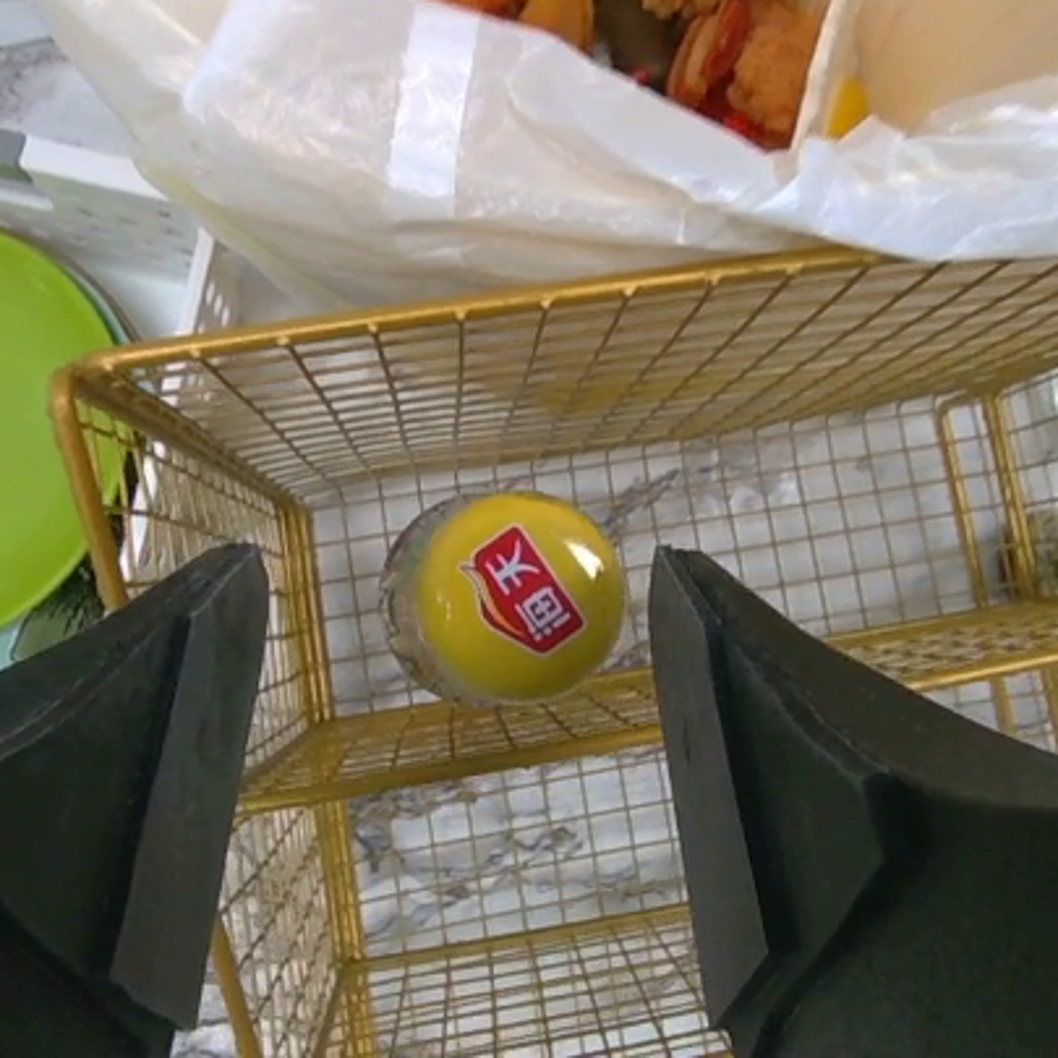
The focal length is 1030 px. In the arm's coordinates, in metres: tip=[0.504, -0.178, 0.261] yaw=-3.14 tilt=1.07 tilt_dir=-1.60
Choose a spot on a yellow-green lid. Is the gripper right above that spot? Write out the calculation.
Yellow-green lid: pixel (521, 594)
Going straight down, the gripper lands at: (455, 577)
Gap right in the picture ≈ 0.010 m
Gap up in the picture ≈ -0.003 m
Picture right, in the arm's axes = (cos(yaw), sin(yaw)) = (cos(-3.14), sin(-3.14)) = (-1.000, -0.002)
Picture up, in the arm's axes = (-sin(yaw), cos(yaw)) = (0.002, -1.000)
Move = gap right × picture right + gap up × picture up = 0.010 × (-1.000, -0.002) + (-0.003) × (0.002, -1.000) = (-0.010, 0.003) m
New position = tip + move = (0.504, -0.178) + (-0.010, 0.003) = (0.494, -0.175) m
Distance to move = √((-0.010)² + 0.003²) = 0.010 m
Lined up (within 0.02 m)? 0.010 < 0.02, so yes
